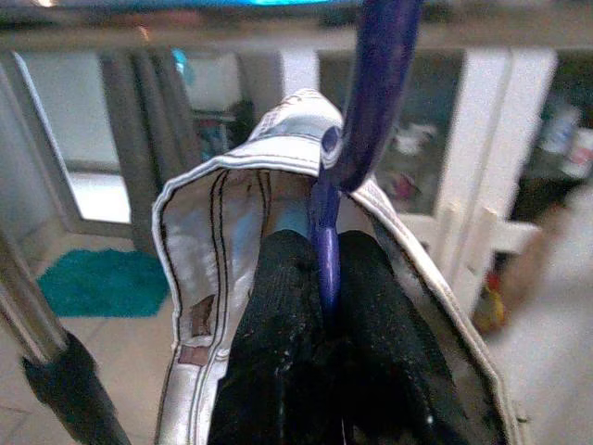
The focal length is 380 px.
How far does the spot at pixel column 407, row 280 sit from the spot at pixel column 485, row 158? Give it in centimetres. Reply in plain English.
My estimate is 66.3 centimeters.
So how far away from us is the spot at pixel column 485, row 158 in this picture? Give it in centimetres. Reply in plain English.
Depth: 65.9 centimeters.
How far is the spot at pixel column 170, row 60 from where the picture was taken? Give it in centimetres. Reply in plain English.
Roughly 94.6 centimeters from the viewpoint.
For this image, determine the depth of the spot at pixel column 472, row 143. Give it in centimetres. Reply in plain English.
Around 64.9 centimeters.
From where this photo was taken, how far away is the spot at pixel column 320, row 309? Give it in centimetres. Reply in plain English.
Roughly 6.6 centimeters from the viewpoint.
